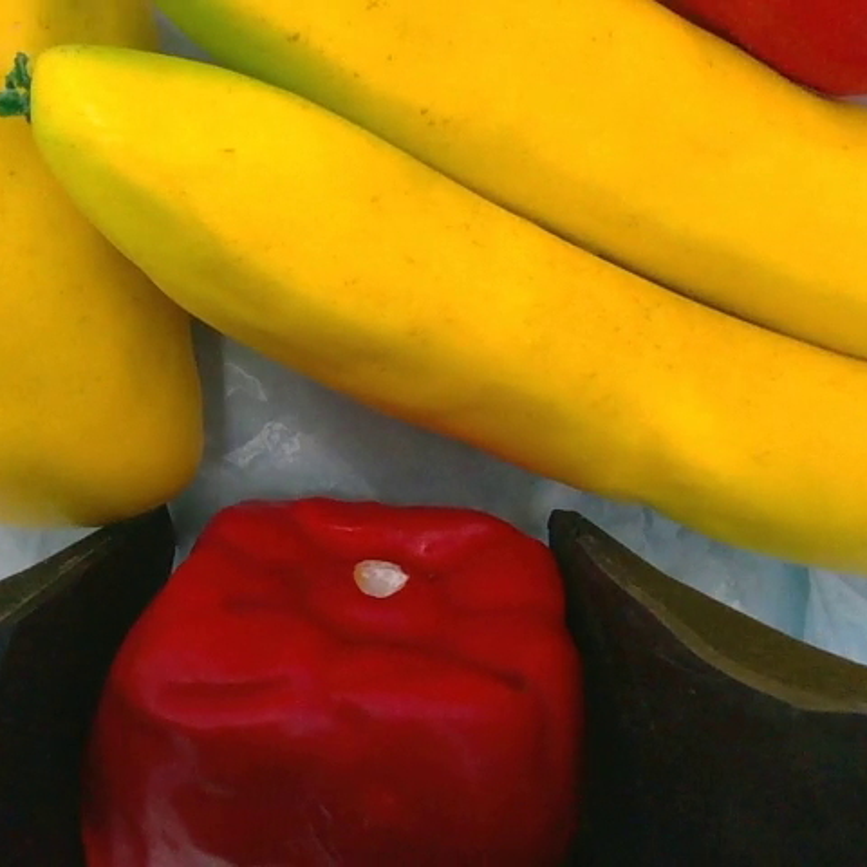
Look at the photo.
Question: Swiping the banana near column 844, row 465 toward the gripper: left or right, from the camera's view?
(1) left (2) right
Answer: (1)

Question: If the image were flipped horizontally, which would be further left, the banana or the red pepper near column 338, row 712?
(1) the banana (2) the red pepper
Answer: (1)

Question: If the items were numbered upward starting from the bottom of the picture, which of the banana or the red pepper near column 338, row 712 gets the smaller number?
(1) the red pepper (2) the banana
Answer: (1)

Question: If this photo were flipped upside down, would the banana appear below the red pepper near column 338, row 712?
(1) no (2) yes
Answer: (2)

